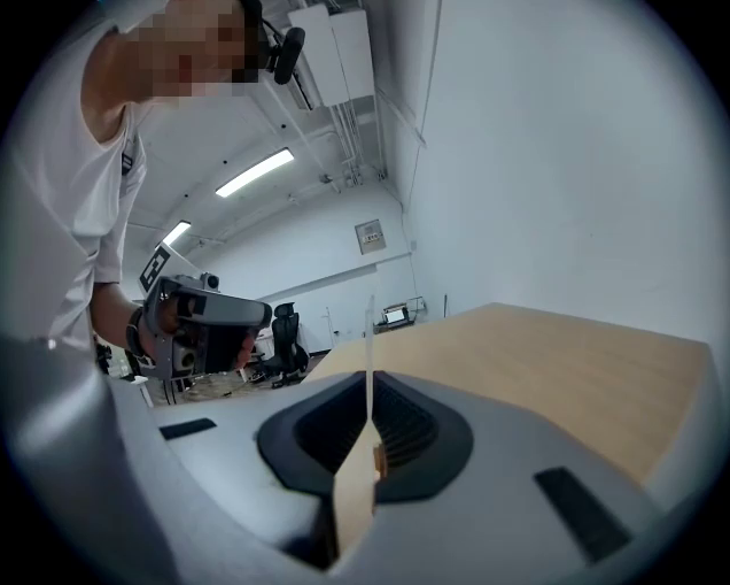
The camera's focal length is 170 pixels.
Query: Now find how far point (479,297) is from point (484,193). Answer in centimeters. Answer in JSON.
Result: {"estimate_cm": 68.9}
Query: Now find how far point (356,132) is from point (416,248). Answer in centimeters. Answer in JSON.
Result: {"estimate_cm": 183.6}
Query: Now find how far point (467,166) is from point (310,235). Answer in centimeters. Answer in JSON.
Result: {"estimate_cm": 275.1}
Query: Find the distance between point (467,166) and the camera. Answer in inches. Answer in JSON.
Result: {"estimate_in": 27.6}
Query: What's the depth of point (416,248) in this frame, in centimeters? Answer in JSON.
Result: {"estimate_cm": 259.6}
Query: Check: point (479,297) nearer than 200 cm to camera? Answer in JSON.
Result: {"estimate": true}
